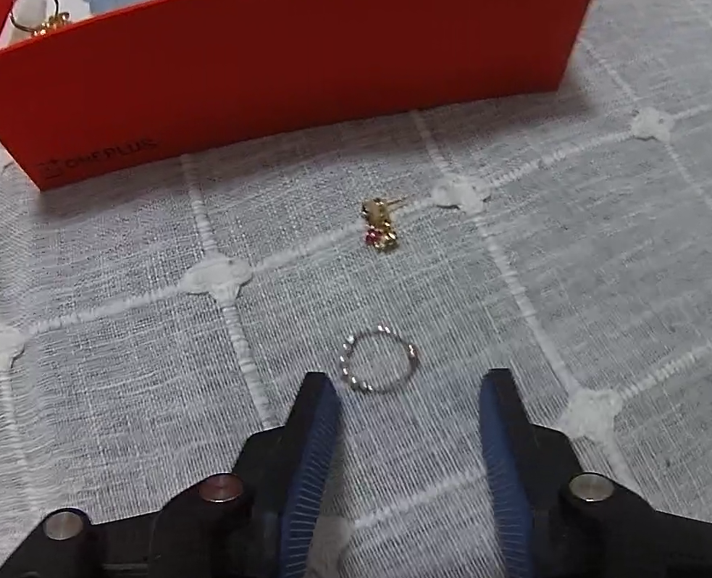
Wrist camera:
In this image, is the point at (311,273) over 60 millimetres away from the camera? Return a boolean.
true

How far off is the point at (322,539) from whoever took this picture (millimetres)?
110

Estimate how far from the lens the point at (435,164) is. Report lengths in millimetres.
148

Of the point at (9,503) and the point at (184,574), is the latter farther from the camera? Return a boolean.
false

how far away is the point at (122,163) from the camera in this shot
Report lengths in millimetres.
148

In this image, is the point at (235,231) over 280 millimetres away from the camera? Return a boolean.
false

